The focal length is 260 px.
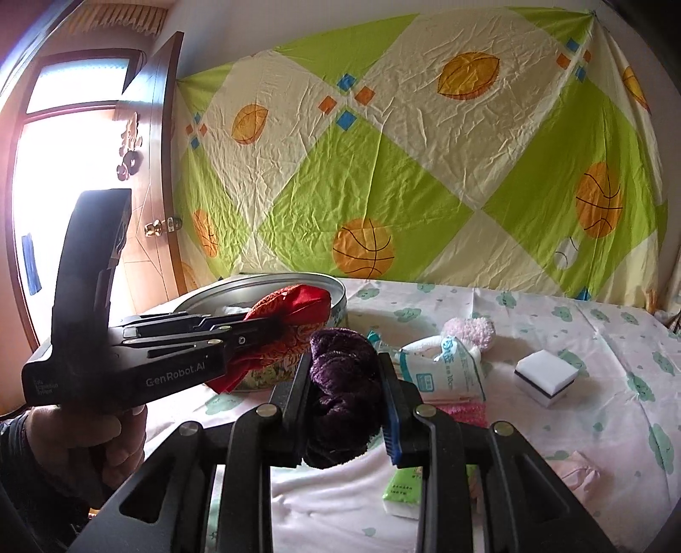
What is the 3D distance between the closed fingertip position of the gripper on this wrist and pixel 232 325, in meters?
0.081

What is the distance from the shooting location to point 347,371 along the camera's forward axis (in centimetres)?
9.5

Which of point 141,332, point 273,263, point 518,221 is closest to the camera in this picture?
point 141,332

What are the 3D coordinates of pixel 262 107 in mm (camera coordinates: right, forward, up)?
(-217, 546, 495)

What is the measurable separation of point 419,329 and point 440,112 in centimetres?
41.6

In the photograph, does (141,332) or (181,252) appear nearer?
(141,332)

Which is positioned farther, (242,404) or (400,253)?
(400,253)

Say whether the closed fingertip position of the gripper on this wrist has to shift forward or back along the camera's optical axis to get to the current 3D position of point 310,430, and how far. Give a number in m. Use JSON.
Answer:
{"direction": "back", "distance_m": 0.047}

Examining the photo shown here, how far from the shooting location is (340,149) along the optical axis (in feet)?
1.675

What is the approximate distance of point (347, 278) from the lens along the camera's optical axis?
2.083ft

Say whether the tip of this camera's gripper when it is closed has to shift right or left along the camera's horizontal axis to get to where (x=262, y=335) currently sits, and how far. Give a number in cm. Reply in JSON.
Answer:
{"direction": "left", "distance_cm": 5.6}

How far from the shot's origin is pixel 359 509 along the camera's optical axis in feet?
0.423

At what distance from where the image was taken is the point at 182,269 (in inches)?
34.73

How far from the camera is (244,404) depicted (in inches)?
9.48

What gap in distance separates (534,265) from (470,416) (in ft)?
1.373

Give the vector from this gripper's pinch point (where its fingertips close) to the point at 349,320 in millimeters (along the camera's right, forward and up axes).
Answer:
(9, 295, -9)

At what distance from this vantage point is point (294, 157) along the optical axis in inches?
22.10

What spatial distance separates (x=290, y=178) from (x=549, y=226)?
0.594m

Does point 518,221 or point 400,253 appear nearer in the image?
point 518,221

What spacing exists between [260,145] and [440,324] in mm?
608

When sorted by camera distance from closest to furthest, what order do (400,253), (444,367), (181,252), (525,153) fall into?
1. (444,367)
2. (525,153)
3. (400,253)
4. (181,252)

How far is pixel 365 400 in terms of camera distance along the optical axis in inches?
3.42

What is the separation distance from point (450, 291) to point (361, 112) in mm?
426

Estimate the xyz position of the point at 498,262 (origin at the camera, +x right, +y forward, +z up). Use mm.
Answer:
(324, 478, 64)

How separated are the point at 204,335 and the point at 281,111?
630 millimetres

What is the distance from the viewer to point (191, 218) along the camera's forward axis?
2.625ft

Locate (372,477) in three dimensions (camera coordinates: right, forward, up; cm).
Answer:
(2.1, 15.6, -13.4)
